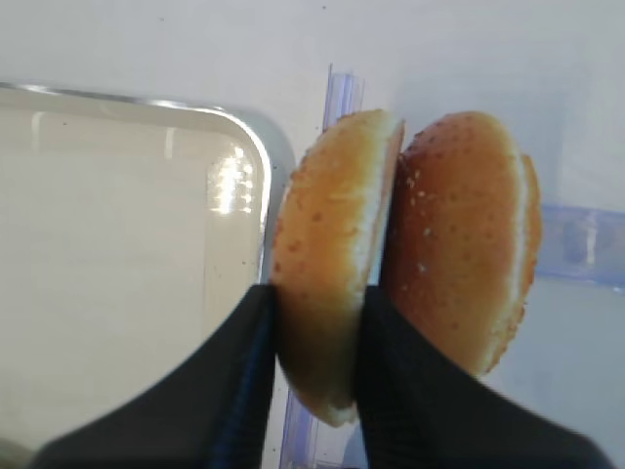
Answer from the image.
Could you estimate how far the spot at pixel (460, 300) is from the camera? About 12.9 centimetres
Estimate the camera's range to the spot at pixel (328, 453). About 24.8 centimetres
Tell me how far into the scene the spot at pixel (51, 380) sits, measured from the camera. About 25.3 centimetres
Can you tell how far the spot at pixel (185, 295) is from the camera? About 24.0 centimetres
